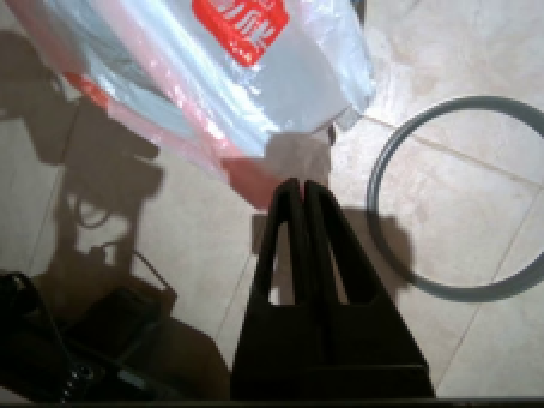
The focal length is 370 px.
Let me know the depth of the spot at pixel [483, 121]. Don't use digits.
forty-five centimetres
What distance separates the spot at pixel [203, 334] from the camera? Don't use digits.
fifty-three centimetres
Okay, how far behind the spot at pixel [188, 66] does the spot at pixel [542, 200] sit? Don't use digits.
thirty centimetres
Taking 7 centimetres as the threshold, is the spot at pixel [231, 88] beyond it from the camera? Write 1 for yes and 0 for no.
1
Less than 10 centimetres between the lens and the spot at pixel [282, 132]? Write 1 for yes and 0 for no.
0
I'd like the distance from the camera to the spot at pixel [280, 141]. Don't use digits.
seventeen centimetres
